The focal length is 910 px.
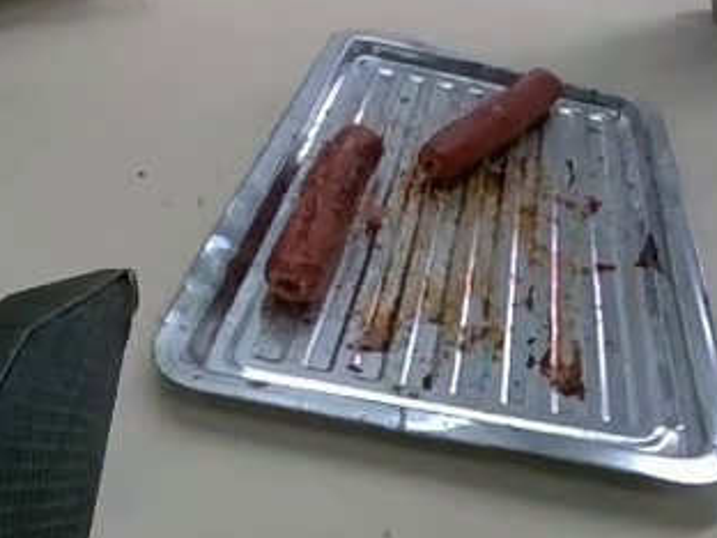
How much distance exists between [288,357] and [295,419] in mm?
25

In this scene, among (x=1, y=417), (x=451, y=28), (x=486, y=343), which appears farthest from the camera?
(x=451, y=28)

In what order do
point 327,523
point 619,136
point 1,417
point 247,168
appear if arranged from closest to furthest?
point 1,417 < point 327,523 < point 247,168 < point 619,136

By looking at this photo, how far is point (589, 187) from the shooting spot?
328 millimetres

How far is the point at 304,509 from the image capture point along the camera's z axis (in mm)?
188

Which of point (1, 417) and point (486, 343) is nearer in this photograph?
point (1, 417)

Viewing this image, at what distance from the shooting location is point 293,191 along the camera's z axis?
296 millimetres

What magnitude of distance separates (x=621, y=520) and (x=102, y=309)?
0.459 ft

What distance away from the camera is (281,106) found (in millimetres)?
348

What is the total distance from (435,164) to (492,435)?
0.432 ft

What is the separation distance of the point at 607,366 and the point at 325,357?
7.5 cm

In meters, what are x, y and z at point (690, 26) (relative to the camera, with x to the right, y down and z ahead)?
(0.187, -0.137, 0.501)

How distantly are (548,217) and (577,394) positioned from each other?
0.094m

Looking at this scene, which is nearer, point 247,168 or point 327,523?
point 327,523

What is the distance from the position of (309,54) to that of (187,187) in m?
0.131

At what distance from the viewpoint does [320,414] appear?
0.207m

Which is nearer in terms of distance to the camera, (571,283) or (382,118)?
(571,283)

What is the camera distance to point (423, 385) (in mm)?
227

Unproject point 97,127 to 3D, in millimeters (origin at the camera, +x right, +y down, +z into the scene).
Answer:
(-92, -50, 319)

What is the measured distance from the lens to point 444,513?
191 millimetres

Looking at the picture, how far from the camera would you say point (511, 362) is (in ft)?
0.783

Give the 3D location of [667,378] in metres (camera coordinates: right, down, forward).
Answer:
(0.081, 0.029, 0.236)

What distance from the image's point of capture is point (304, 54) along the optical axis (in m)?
0.396
